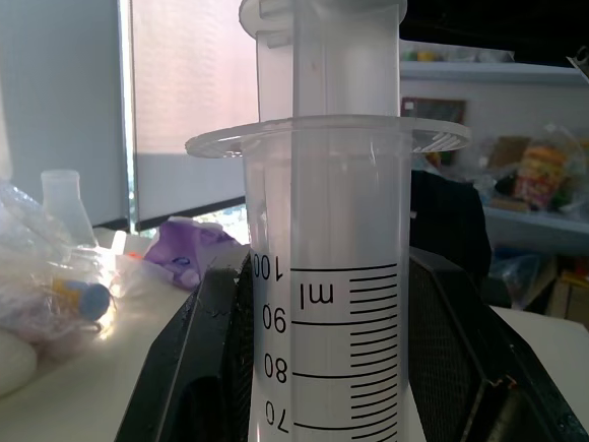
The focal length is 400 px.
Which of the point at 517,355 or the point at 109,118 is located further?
the point at 109,118

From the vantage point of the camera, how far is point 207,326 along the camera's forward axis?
68 mm

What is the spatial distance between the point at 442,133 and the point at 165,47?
1.079 m

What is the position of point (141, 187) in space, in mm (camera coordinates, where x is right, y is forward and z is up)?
(-399, 1049, 87)

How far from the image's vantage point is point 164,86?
1.037 meters

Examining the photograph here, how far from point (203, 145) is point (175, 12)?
3.588 feet

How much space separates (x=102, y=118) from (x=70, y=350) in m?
0.703

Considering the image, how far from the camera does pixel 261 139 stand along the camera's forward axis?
0.270 feet

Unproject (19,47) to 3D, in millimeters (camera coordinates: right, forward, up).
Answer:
(-515, 746, 326)

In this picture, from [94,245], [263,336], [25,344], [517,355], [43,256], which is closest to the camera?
[517,355]

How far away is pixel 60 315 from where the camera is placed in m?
0.351

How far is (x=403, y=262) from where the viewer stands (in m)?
0.085

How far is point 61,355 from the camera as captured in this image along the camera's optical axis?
14.36 inches

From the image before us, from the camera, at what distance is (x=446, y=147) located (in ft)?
0.309

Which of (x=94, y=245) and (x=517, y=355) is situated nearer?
(x=517, y=355)

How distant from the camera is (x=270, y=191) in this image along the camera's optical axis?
82 millimetres

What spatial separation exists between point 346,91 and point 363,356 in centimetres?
5.3

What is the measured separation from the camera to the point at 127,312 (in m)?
0.463

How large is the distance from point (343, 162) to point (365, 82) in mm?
19

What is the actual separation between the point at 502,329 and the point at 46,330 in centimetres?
37.5

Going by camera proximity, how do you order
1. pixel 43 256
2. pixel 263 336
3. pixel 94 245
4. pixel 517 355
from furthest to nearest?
pixel 94 245
pixel 43 256
pixel 263 336
pixel 517 355

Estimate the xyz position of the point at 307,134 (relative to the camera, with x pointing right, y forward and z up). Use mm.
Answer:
(2, 78, 16)

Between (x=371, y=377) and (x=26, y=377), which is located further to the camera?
(x=26, y=377)
